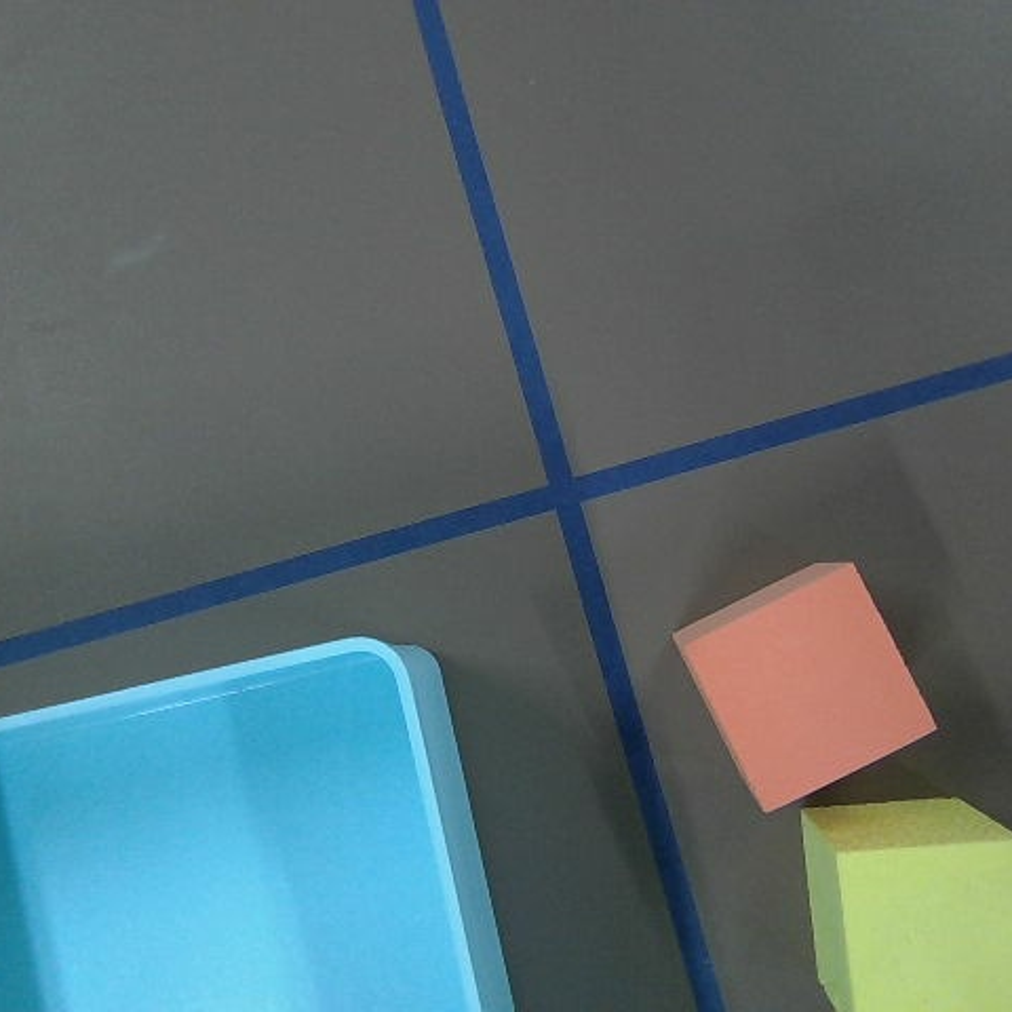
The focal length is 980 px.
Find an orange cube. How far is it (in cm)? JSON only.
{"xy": [795, 665], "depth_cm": 31.7}
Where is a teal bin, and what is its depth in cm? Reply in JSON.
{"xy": [243, 838], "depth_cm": 37.9}
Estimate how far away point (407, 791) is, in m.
0.377
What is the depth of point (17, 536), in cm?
39.3
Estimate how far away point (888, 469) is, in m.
0.377
